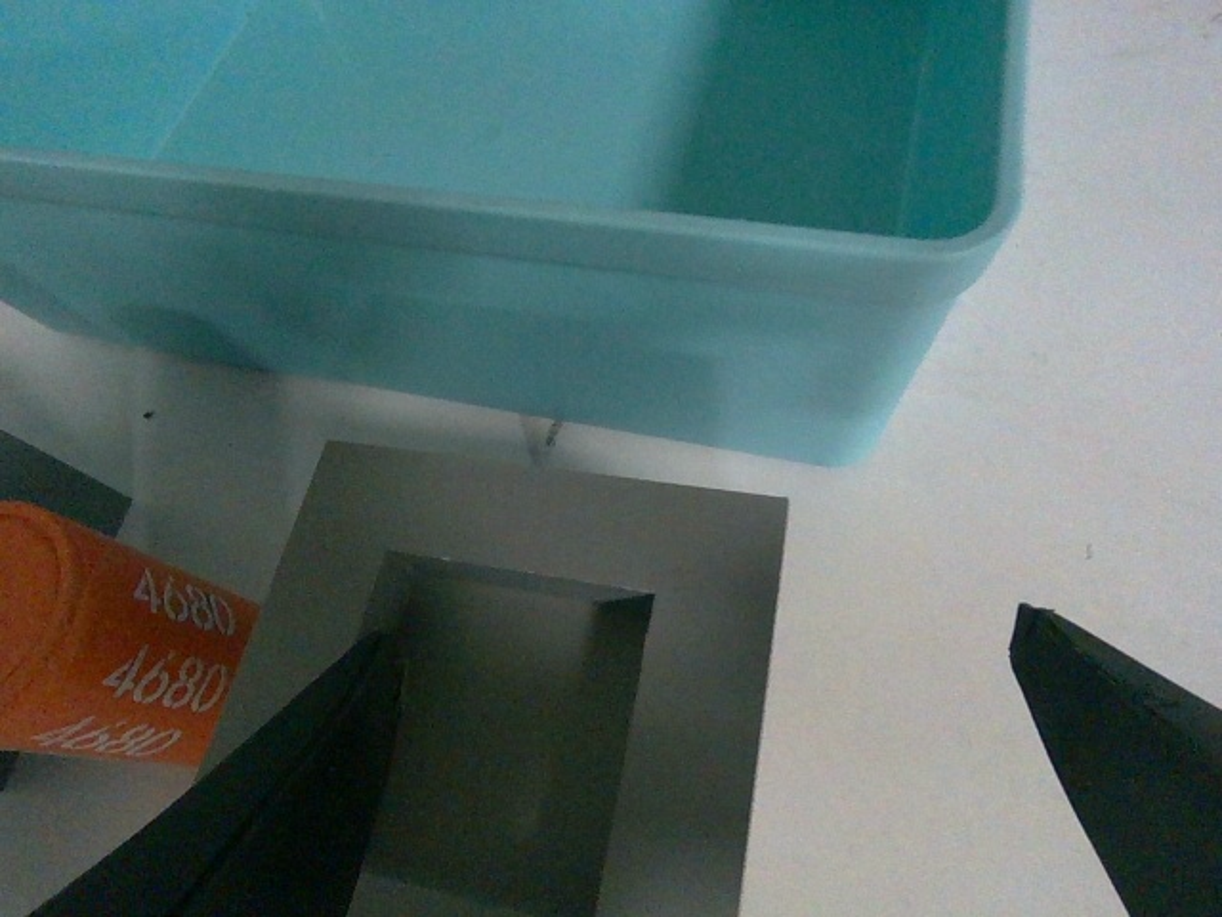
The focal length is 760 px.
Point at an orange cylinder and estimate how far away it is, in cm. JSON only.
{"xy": [121, 648], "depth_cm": 15.7}
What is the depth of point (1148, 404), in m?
0.22
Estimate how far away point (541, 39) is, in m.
0.32
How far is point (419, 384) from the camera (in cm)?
24.0
